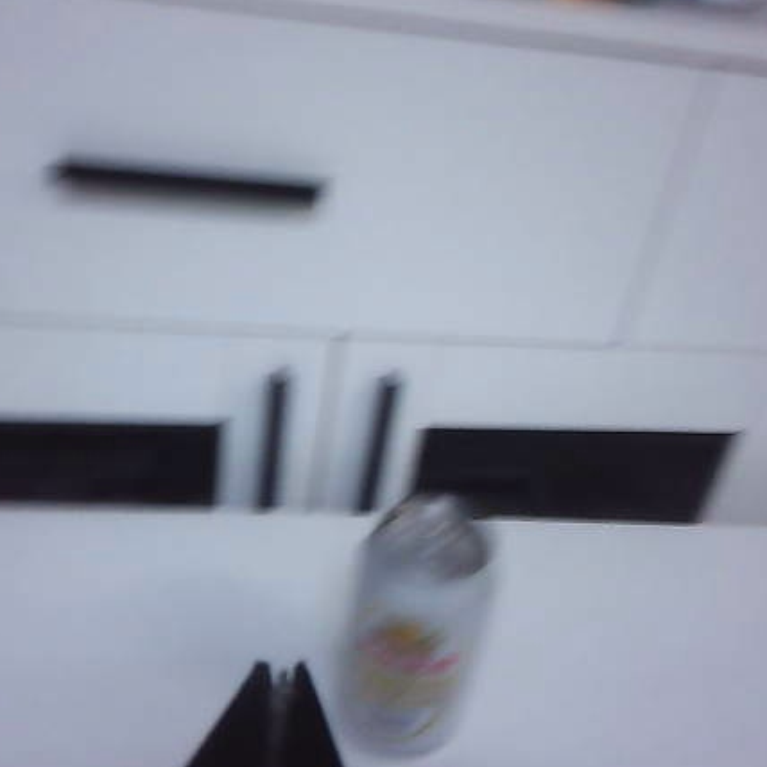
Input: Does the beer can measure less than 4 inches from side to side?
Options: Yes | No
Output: Yes
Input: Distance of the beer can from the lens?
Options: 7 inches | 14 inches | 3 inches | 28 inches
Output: 14 inches
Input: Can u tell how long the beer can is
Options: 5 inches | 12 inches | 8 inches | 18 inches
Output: 5 inches
